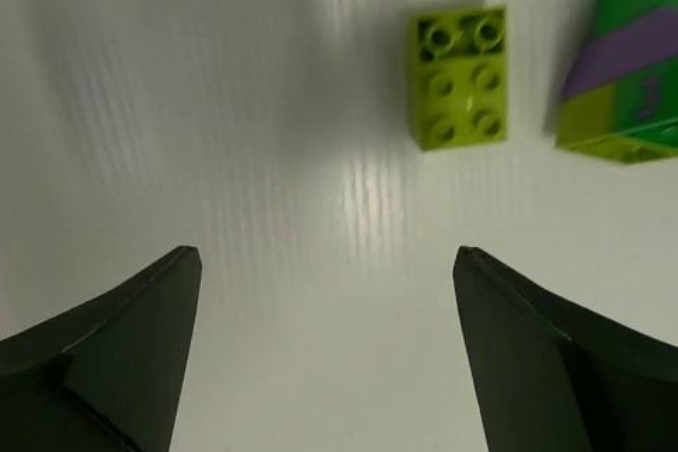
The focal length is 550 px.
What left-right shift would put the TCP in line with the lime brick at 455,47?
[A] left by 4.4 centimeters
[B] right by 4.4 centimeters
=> B
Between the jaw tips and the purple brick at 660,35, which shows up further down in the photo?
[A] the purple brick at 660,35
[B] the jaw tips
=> B
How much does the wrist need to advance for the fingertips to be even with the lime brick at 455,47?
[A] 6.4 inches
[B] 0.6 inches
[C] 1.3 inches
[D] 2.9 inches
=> D
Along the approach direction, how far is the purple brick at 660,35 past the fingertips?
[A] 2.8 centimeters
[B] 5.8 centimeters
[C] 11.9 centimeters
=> B
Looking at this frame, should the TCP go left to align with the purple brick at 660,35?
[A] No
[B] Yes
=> A
